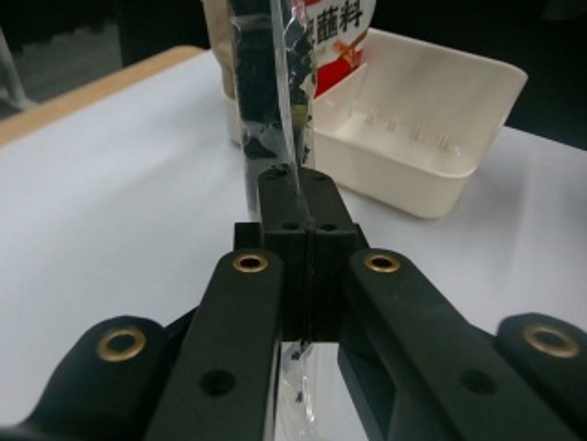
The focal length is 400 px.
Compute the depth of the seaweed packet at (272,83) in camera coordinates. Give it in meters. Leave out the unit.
0.118
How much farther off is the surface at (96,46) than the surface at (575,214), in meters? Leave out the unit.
1.790
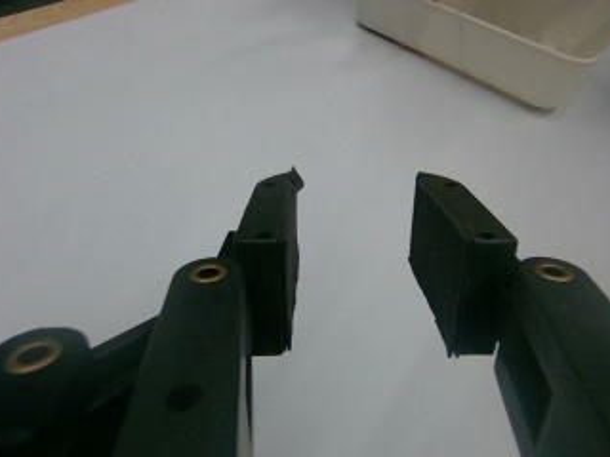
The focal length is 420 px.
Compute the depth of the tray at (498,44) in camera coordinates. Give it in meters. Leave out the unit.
0.324
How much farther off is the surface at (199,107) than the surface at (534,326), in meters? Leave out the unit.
0.238
